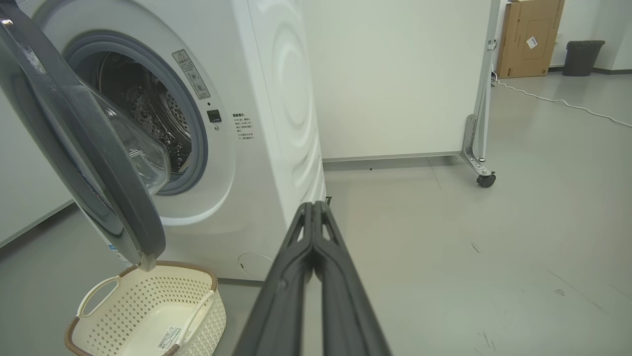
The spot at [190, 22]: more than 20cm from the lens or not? yes
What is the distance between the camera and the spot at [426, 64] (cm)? 87.4cm
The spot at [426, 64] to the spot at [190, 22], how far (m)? 0.812m
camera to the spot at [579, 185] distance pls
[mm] 823mm
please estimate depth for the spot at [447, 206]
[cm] 83.5cm
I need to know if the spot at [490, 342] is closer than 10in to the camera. no
